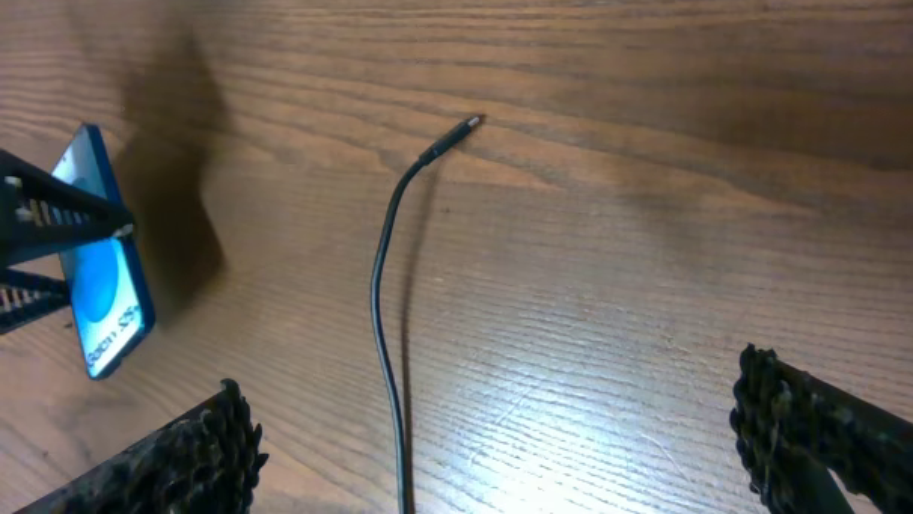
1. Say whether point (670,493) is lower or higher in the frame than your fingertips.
Point (670,493) is lower in the frame.
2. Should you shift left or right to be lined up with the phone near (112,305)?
Going by the photo, left.
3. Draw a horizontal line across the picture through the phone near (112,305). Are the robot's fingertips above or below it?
The robot's fingertips appear below the phone near (112,305) in the picture.
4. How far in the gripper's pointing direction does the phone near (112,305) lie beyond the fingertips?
The phone near (112,305): 16.5cm.
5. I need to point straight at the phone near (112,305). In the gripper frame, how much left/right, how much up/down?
Move 21.1cm to the left and 7.9cm down.
